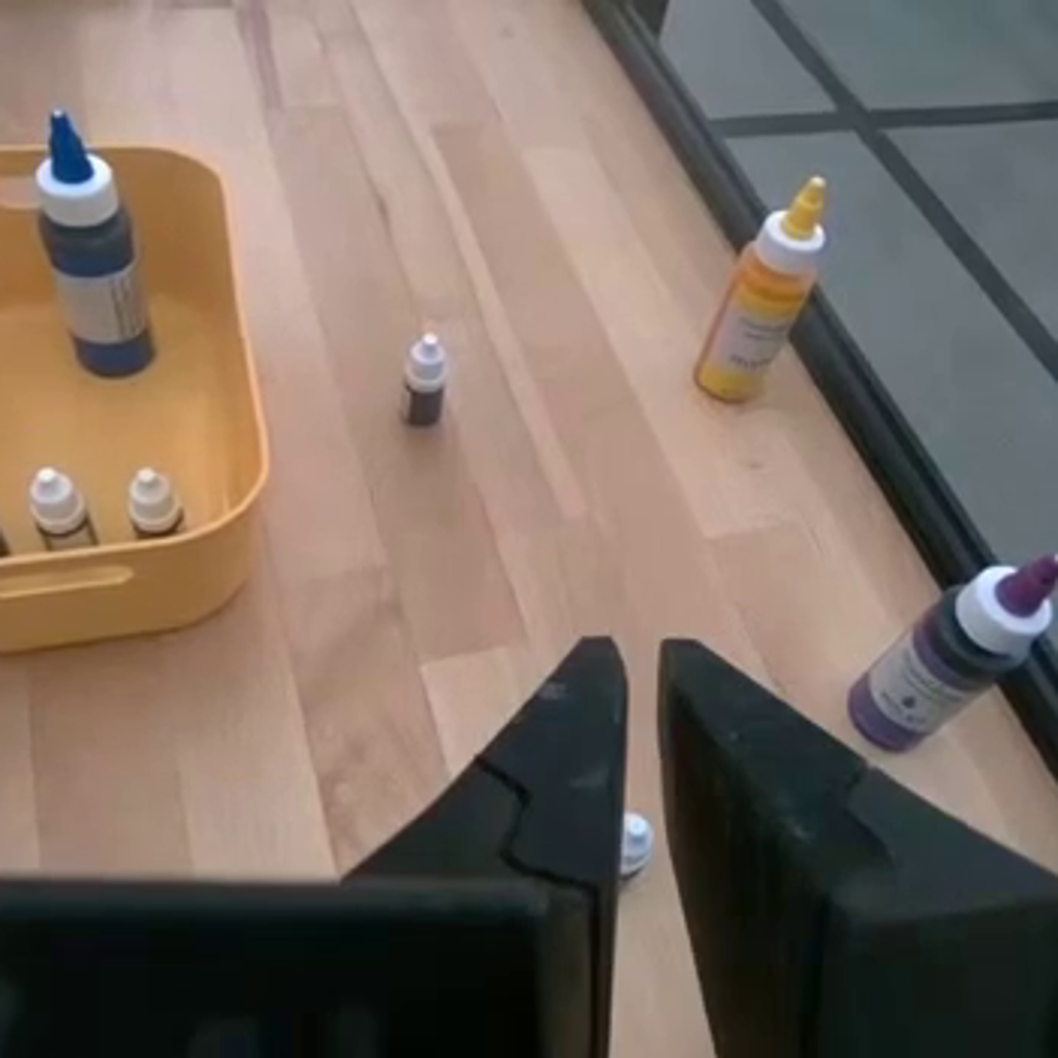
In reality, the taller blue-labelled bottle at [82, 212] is 3.3 centimetres wide.
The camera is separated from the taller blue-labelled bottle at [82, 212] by 37.0 centimetres.
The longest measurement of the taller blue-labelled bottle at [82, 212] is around 11.4 centimetres.
